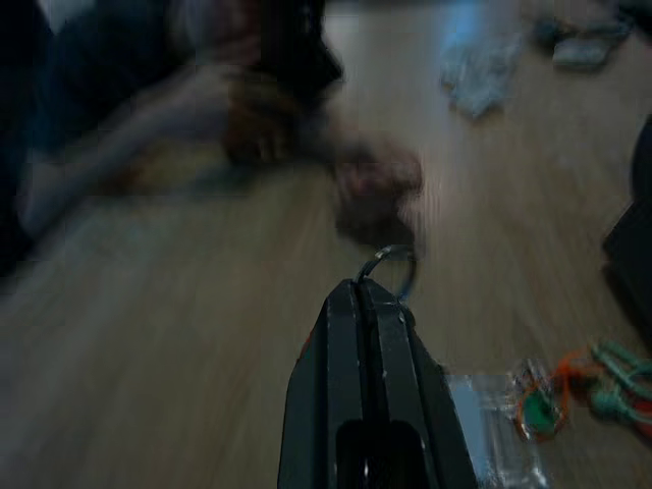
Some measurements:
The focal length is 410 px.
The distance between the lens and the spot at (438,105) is 480 millimeters.
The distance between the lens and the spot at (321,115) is 411 millimeters.
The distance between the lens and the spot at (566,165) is 366 millimeters.
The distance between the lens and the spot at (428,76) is 541 millimeters.
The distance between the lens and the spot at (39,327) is 317 millimeters.
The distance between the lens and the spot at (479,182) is 365 millimeters.
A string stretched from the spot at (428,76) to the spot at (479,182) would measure 244 millimeters.
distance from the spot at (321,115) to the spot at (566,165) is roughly 234 millimeters
